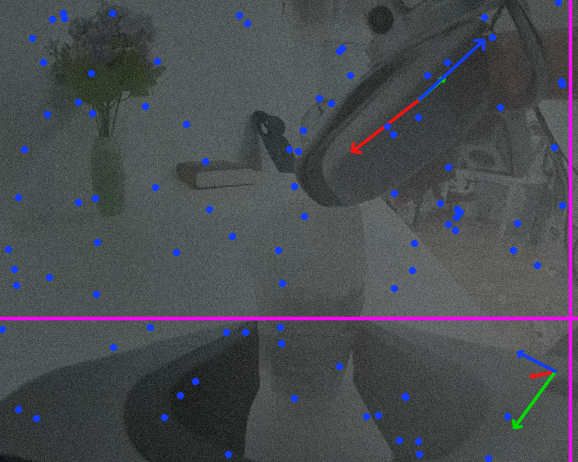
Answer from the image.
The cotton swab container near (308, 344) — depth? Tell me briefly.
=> From the viewpoint of this photo, the cotton swab container near (308, 344) is 8.0 cm away.
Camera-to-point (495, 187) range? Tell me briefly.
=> Point (495, 187) is at a depth of 287.7 cm.
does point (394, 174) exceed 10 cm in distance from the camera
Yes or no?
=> No
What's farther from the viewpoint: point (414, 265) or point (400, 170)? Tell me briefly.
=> Looking at point (414, 265) and point (400, 170), the one further back is point (414, 265).
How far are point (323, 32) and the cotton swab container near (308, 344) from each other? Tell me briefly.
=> A string stretched from point (323, 32) to the cotton swab container near (308, 344) would measure 393.6 cm.
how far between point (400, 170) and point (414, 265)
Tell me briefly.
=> From point (400, 170) to point (414, 265) it is 21.3 cm.
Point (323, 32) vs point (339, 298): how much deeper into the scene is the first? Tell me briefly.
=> The difference in camera distance, point (323, 32) minus point (339, 298), is 256.7 cm.
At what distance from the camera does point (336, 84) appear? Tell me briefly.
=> The camera sees point (336, 84) at a depth of 290.1 cm.
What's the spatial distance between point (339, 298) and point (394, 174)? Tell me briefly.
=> From point (339, 298) to point (394, 174) it is 4.6 cm.
